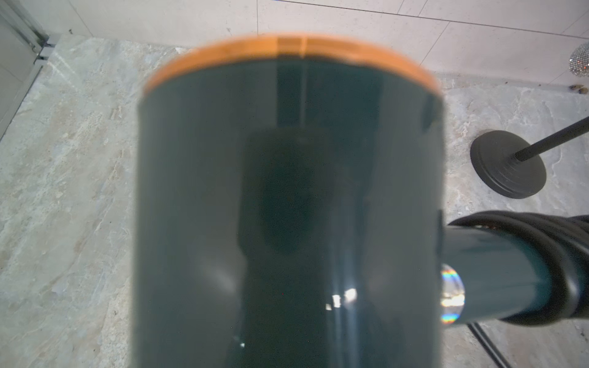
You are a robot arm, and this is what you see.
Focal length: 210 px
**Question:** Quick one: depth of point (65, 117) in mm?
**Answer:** 295 mm.

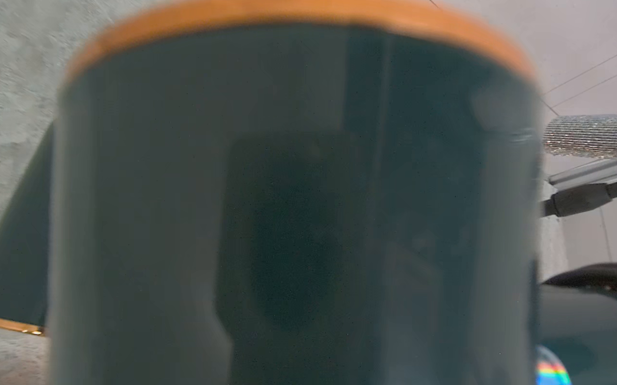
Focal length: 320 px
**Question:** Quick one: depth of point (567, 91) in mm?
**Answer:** 515 mm.

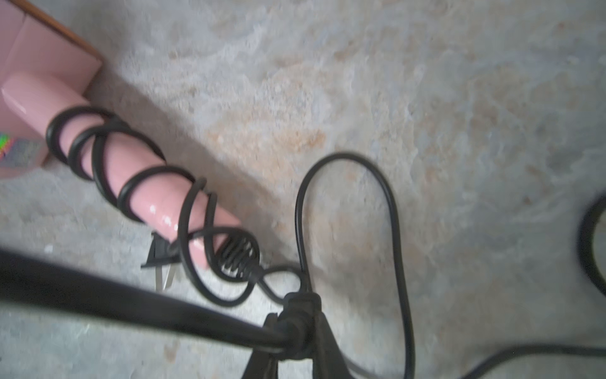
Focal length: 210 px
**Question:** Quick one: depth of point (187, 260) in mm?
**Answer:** 106 mm.

